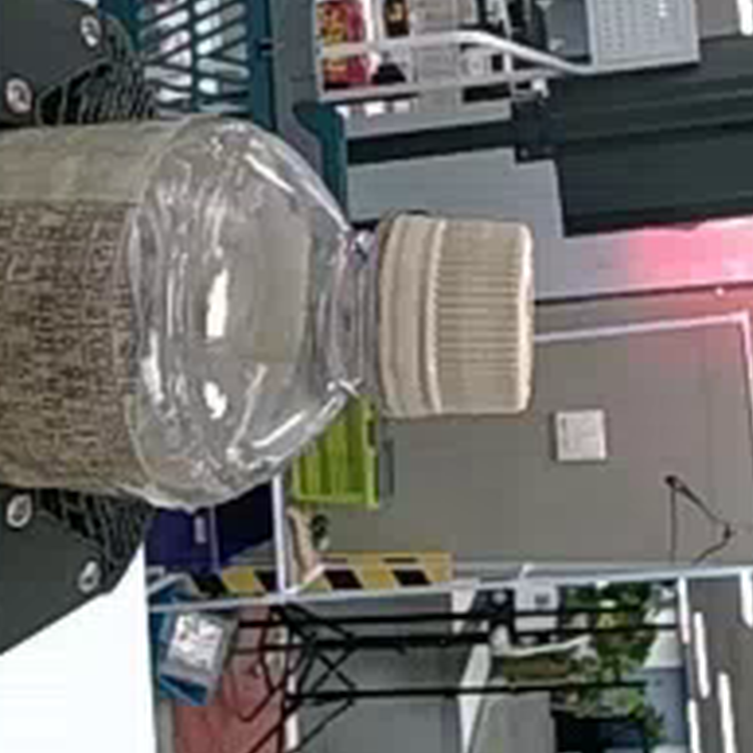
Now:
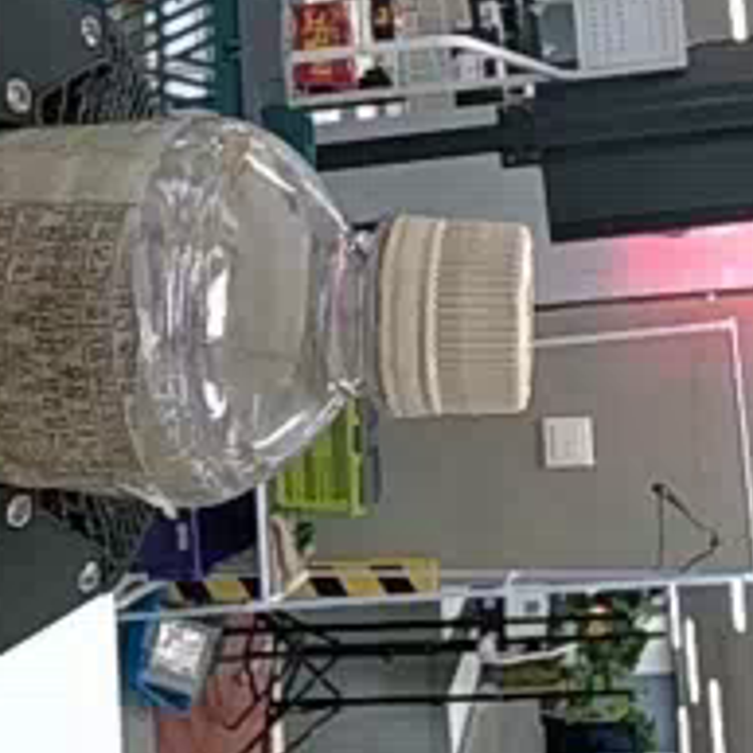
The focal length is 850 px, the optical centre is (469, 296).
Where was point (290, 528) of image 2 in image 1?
[305, 522]
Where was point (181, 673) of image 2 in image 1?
[197, 665]
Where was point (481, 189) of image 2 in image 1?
[497, 183]
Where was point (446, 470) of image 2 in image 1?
[459, 463]
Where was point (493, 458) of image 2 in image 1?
[507, 452]
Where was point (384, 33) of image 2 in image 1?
[398, 29]
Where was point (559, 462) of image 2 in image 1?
[571, 456]
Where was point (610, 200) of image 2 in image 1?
[623, 194]
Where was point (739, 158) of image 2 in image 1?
[752, 151]
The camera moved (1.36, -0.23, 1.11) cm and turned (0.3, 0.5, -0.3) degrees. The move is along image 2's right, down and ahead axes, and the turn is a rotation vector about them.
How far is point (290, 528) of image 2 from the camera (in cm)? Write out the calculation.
Match in image 1: (305, 522)
Lens distortion: small
Without the rotation = (305, 522) rotated by (-0.3, -0.5, 0.3) degrees = (296, 526)
Shift in x = 296 - 290 = 6 px, too small to triangulate
Estimated depth: about 204.4 cm
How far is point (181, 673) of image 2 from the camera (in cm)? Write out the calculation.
Match in image 1: (197, 665)
Lens distortion: small
Without the rotation = (197, 665) rotated by (-0.3, -0.5, 0.3) degrees = (186, 670)
Shift in x = 186 - 181 = 5 px, too small to triangulate
Estimated depth: about 221.5 cm
